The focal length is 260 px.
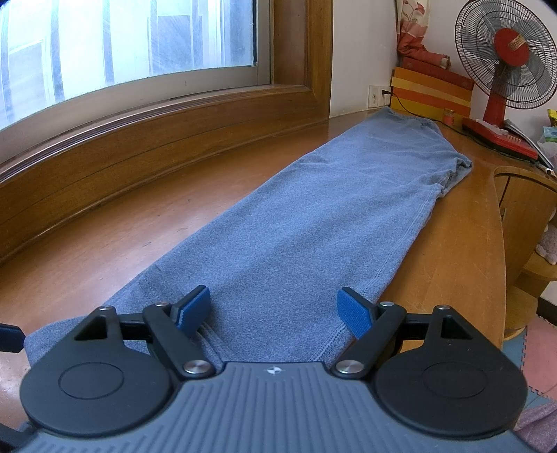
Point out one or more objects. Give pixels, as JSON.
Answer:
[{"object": "wooden-framed window", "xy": [139, 42]}, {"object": "red table fan", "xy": [505, 70]}, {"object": "glossy brown wooden bench", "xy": [104, 223]}]

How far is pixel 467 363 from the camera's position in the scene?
4.7 centimetres

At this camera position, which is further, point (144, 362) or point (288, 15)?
point (288, 15)

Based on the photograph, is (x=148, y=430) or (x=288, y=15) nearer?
(x=148, y=430)

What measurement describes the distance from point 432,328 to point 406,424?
0.040 meters

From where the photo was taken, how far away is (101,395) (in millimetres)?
40

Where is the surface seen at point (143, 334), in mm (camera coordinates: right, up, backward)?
(-47, -36, -80)

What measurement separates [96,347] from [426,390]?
0.278 ft

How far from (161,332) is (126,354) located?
0.051 feet

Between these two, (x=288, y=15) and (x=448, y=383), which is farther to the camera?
(x=288, y=15)

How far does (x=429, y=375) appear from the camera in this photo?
46 millimetres

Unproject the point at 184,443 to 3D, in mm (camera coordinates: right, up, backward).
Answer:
(-16, -38, -34)

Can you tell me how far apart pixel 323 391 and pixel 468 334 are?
0.054 metres

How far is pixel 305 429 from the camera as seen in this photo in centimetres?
3.8

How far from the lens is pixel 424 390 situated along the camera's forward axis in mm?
43

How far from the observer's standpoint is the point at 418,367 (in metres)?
0.050

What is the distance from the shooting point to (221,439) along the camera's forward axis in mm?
36

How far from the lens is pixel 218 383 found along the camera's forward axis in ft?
0.164
